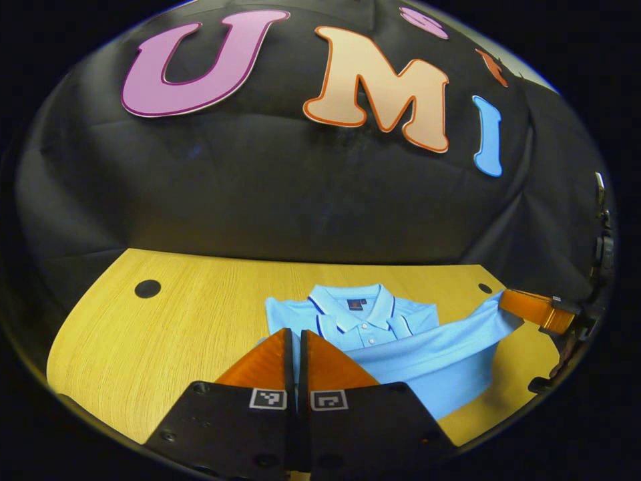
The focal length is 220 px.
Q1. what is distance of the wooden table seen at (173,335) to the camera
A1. 22.2 centimeters

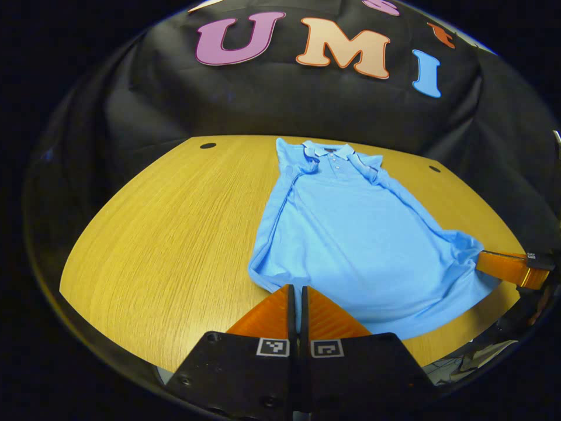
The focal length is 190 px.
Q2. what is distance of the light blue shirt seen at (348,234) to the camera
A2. 25.6 centimeters

